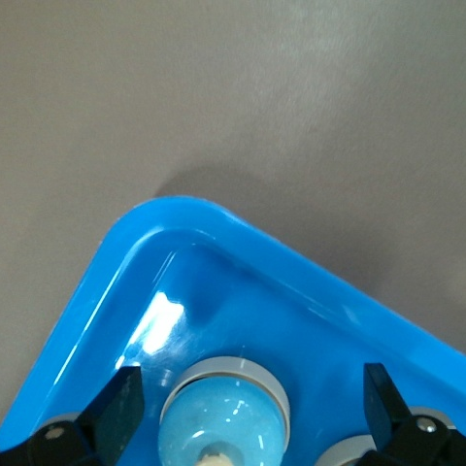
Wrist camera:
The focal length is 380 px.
By how much, and which way, is the light blue bell at (226, 422) off to the side of the gripper? [cm] A rough figure will do. Answer in JSON. Use signs: + is right.
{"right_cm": -1}

